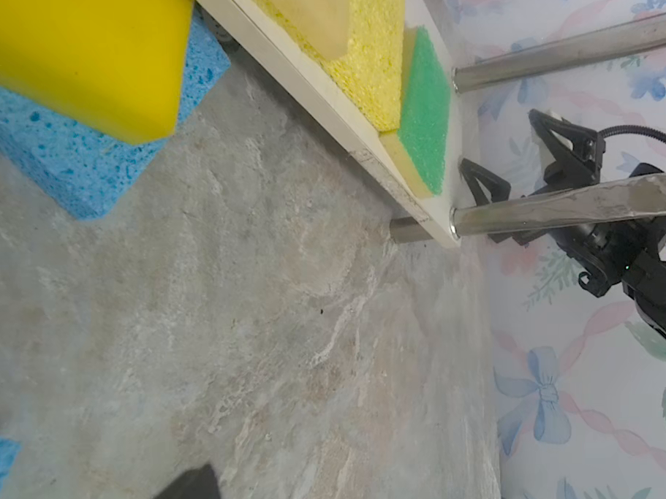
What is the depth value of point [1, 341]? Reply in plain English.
Somewhere near 21.6 cm.
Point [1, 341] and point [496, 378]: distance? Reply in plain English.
That's roughly 74.7 cm.
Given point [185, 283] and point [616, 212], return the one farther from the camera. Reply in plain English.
That's point [616, 212].
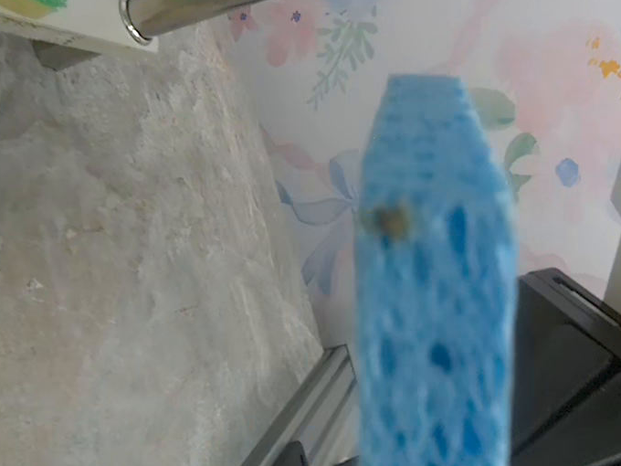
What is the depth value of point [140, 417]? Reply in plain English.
Somewhere near 43.2 cm.
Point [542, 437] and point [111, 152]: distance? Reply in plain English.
That's roughly 38.0 cm.
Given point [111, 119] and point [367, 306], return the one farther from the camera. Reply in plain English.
That's point [111, 119].
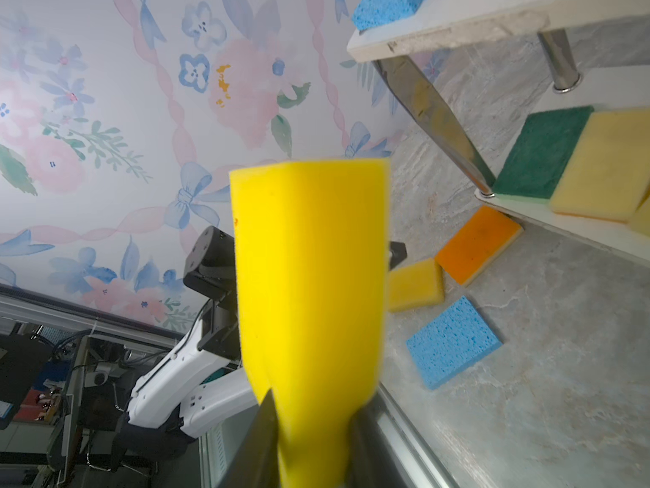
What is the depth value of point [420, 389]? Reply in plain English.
Somewhere near 45.5 cm.
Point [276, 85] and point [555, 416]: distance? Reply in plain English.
That's roughly 66.8 cm.
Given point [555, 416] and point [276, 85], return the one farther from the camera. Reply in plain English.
That's point [276, 85].
